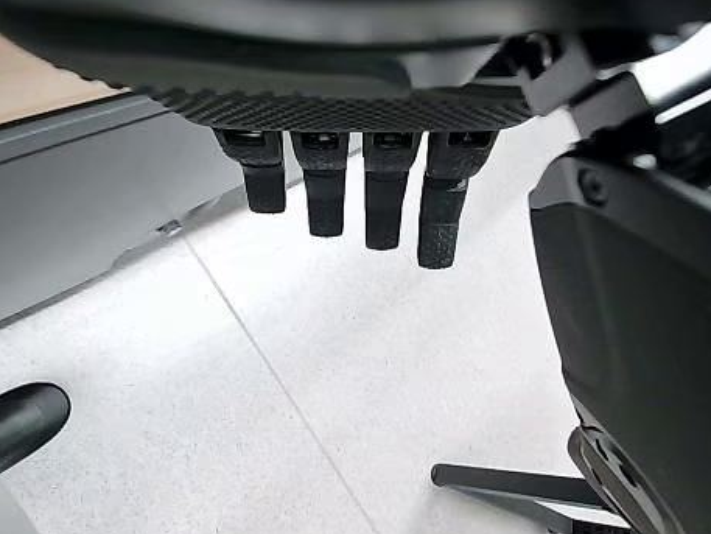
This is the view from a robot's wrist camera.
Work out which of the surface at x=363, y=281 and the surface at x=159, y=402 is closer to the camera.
surface at x=159, y=402
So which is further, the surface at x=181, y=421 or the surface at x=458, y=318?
surface at x=458, y=318
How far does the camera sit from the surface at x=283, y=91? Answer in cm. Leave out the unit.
6.5
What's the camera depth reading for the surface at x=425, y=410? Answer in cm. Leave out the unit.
75.9
